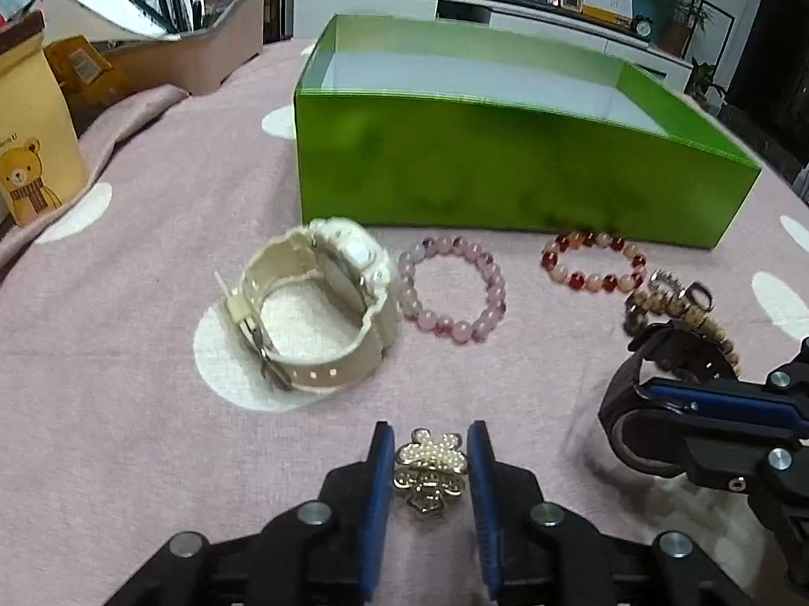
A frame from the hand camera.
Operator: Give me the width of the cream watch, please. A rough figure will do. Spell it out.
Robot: Six centimetres
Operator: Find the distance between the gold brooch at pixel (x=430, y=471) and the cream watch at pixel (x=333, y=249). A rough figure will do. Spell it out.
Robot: Eight centimetres
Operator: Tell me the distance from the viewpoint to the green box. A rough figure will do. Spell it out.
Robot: Seventeen centimetres
